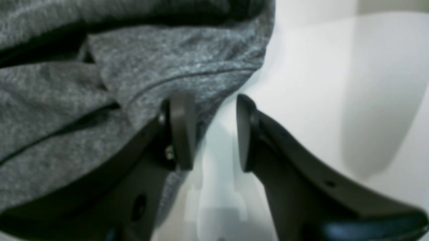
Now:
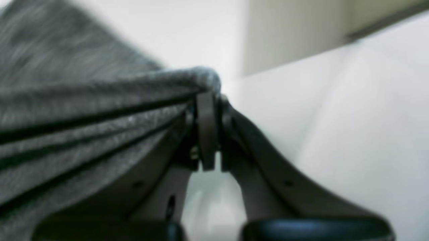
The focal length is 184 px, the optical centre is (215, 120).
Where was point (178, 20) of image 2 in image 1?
out of view
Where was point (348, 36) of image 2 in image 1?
out of view
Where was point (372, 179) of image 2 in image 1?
out of view
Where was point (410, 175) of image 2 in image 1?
out of view
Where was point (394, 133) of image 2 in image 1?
out of view
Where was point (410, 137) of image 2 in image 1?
out of view
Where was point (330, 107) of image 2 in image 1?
out of view
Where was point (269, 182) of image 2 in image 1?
on the gripper
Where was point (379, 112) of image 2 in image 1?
out of view
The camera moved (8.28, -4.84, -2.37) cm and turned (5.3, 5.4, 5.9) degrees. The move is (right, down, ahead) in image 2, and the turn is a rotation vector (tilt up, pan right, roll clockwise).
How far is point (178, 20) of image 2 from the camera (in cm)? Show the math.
Match in image 1: out of view, so can't triangulate
Estimated depth ≈ 19.9 cm
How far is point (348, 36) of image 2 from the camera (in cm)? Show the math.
Match in image 1: out of view, so can't triangulate
Estimated depth ≈ 24.6 cm
